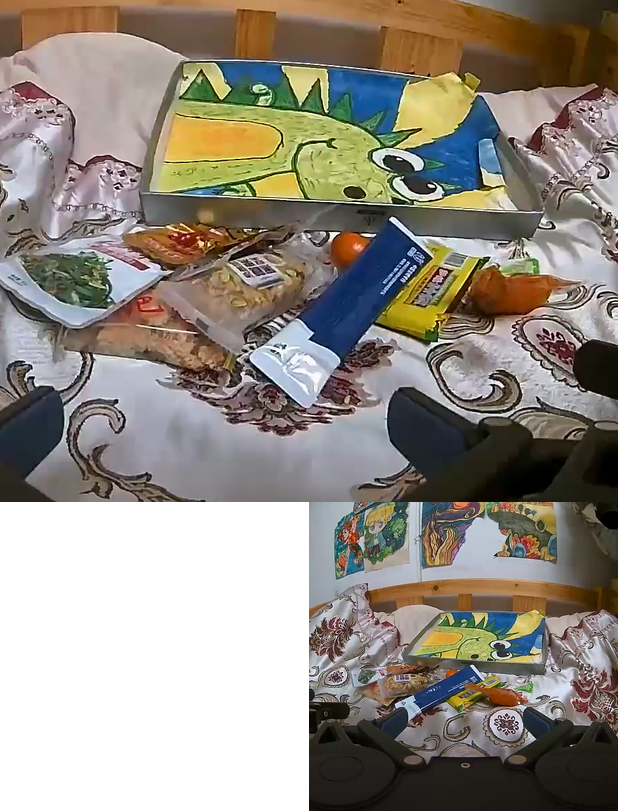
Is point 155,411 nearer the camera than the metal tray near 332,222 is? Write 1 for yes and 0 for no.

1

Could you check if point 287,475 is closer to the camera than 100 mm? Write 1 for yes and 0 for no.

0

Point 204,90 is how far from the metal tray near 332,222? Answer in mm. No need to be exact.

about 257 mm

